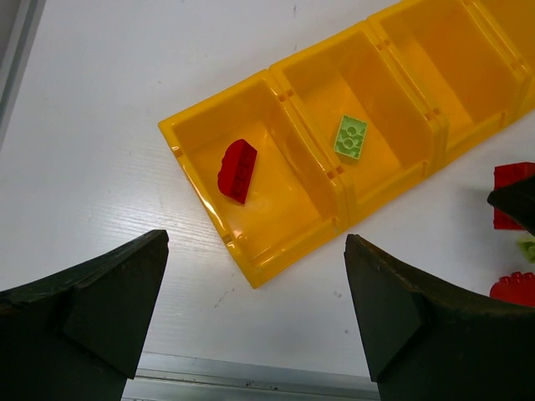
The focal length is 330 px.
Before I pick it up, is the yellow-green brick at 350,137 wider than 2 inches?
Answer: no
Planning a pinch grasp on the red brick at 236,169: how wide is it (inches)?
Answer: 1.4
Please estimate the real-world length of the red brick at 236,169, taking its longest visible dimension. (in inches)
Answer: 2.5
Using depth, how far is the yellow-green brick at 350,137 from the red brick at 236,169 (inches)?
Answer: 5.4
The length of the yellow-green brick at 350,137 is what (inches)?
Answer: 1.9
